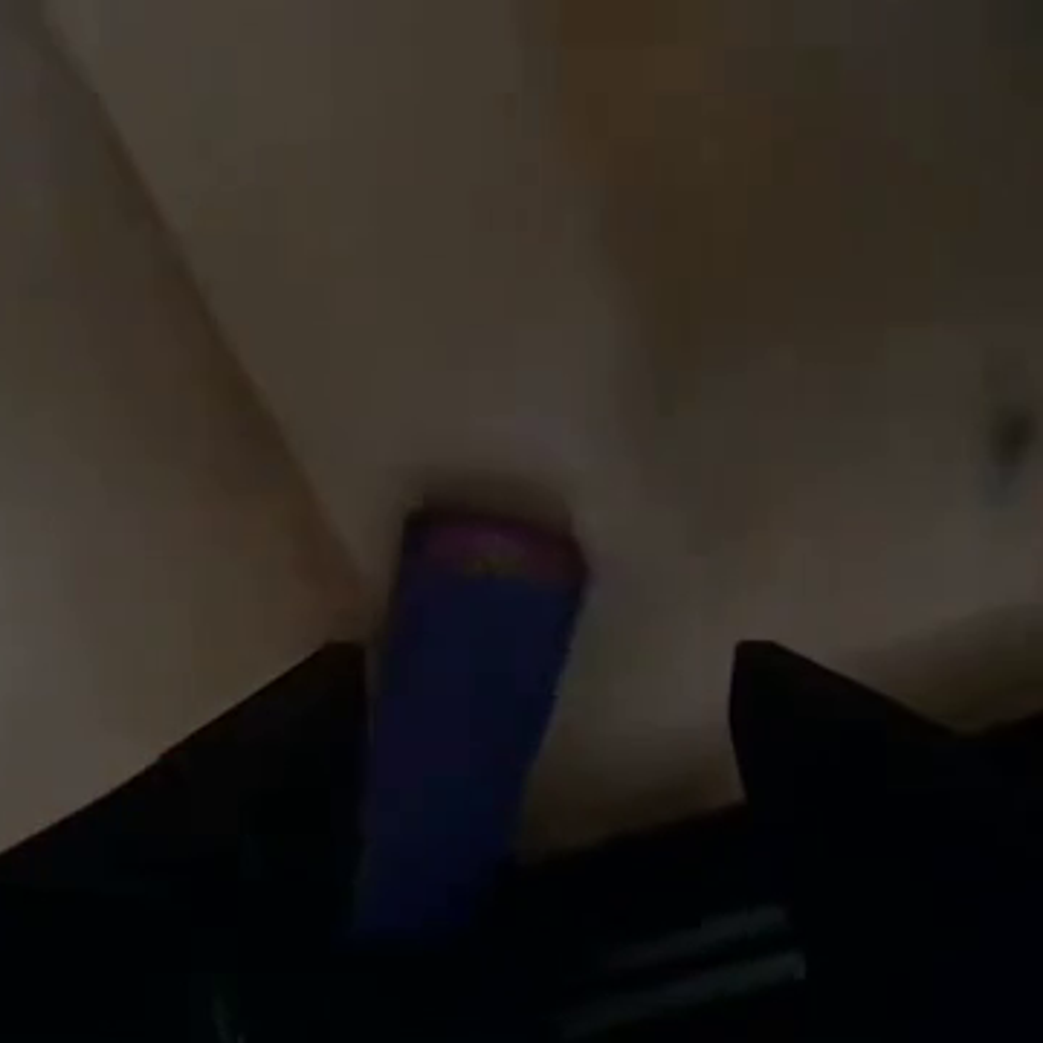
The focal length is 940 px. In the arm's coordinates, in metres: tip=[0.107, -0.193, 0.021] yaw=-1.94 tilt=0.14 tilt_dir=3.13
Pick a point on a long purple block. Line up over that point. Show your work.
Long purple block: pixel (476, 696)
Going straight down, the gripper lands at: (538, 575)
Gap right in the picture ~ -0.009 m
Gap up in the picture ~ -0.019 m
Picture right, in the arm's axes = (cos(yaw), sin(yaw)) = (cos(-1.94), sin(-1.94)) = (-0.361, -0.933)
Picture up, in the arm's axes = (-sin(yaw), cos(yaw)) = (0.933, -0.361)
Move = gap right * picture right + gap up * picture up = -0.009 * (-0.361, -0.933) + (-0.019) * (0.933, -0.361) = (-0.014, 0.015) m
New position = tip + move = (0.107, -0.193) + (-0.014, 0.015) = (0.093, -0.178) m
Length of the move = sqrt((-0.014)**2 + 0.015**2) = 0.021 m
Lined up before moving (within 0.02 m)? 0.021 >= 0.02, so no
